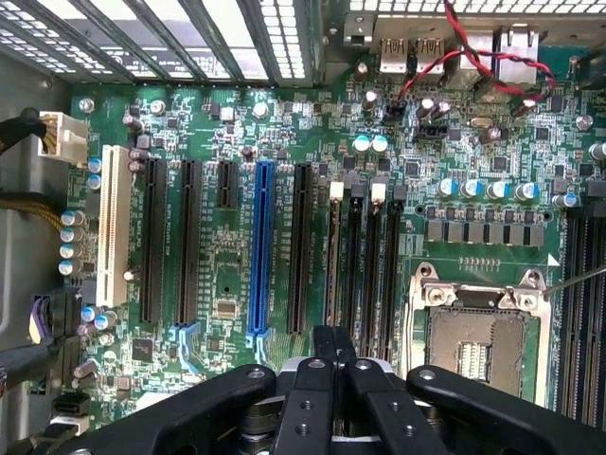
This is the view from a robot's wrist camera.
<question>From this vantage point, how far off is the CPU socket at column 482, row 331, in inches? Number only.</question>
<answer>7.7</answer>
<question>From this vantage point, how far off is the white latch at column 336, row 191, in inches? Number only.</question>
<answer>7.3</answer>
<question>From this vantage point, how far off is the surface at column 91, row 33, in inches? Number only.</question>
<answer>6.2</answer>
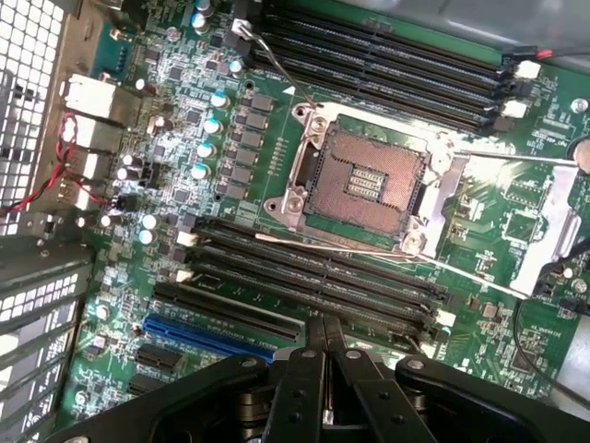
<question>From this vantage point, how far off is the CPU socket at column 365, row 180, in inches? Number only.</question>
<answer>8.1</answer>
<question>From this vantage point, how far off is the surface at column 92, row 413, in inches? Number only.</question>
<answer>9.1</answer>
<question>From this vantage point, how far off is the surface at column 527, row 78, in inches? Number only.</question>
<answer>7.2</answer>
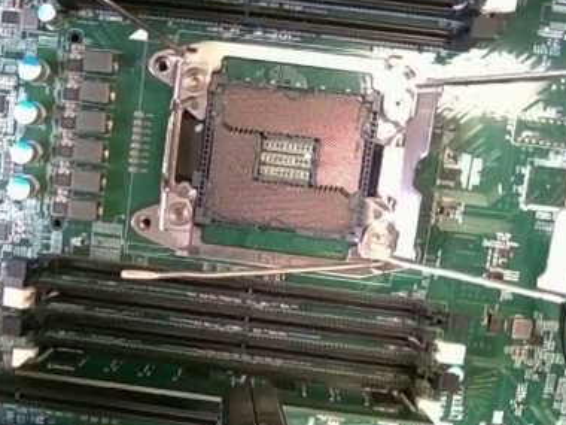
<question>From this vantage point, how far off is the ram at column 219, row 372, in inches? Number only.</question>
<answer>8.2</answer>
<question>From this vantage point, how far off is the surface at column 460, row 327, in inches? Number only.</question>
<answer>7.9</answer>
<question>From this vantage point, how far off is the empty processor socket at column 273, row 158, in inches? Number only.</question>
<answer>8.2</answer>
